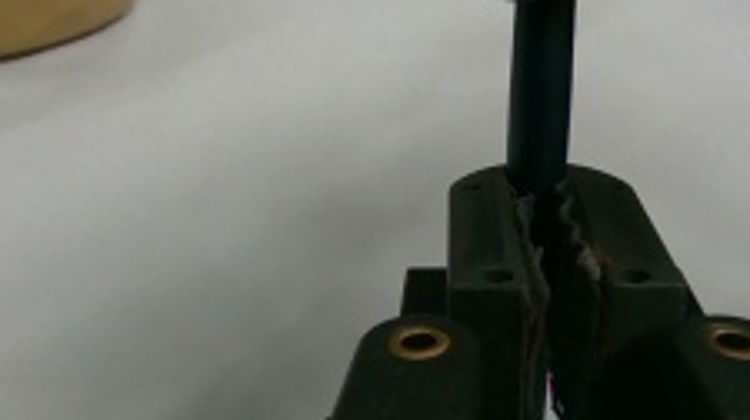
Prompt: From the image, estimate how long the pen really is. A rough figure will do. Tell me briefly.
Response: The real-world length of the pen comes to approximately 0.02 metres.

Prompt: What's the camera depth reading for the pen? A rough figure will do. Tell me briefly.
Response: From where the picture was taken, the pen is about 0.08 metres away.

